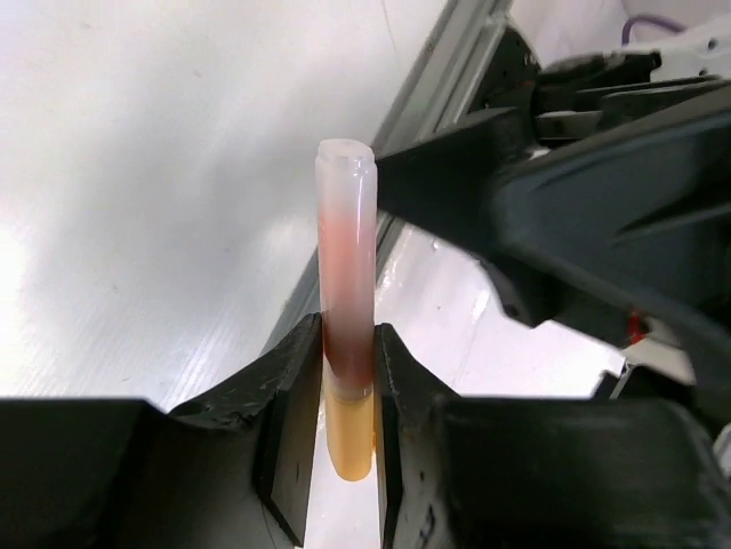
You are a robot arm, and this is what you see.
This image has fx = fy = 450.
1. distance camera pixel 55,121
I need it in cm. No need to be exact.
25 centimetres
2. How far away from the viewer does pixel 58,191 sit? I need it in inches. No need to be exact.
10 inches
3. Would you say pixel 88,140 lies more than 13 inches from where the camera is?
nope
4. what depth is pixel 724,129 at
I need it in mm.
107 millimetres
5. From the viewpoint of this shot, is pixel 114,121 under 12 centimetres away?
nope
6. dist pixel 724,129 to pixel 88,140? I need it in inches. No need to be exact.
11 inches
